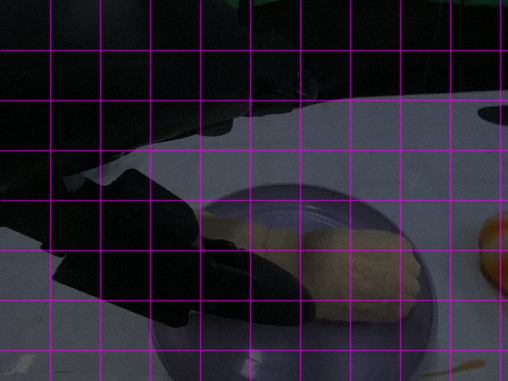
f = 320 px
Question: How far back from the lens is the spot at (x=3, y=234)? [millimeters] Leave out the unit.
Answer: 325

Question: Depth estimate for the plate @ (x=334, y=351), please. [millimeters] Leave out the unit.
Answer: 200

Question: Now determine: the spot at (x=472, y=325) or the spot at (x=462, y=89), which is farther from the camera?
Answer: spot at (x=462, y=89)

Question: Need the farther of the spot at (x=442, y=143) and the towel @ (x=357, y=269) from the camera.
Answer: spot at (x=442, y=143)

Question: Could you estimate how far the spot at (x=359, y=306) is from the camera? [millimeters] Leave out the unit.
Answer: 188

